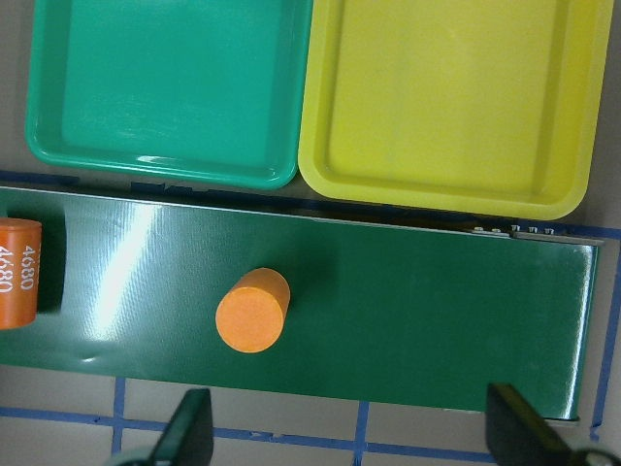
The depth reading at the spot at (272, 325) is 29.5 centimeters.
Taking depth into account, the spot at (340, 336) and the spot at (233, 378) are 9.8 centimeters apart.
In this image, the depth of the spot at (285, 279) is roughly 37.7 centimeters.
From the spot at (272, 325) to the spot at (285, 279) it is 8.5 centimeters.
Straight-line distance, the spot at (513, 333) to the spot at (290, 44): 32.8 centimeters.
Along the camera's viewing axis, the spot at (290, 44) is 42.3 centimeters out.
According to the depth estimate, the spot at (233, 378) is 38.4 centimeters from the camera.
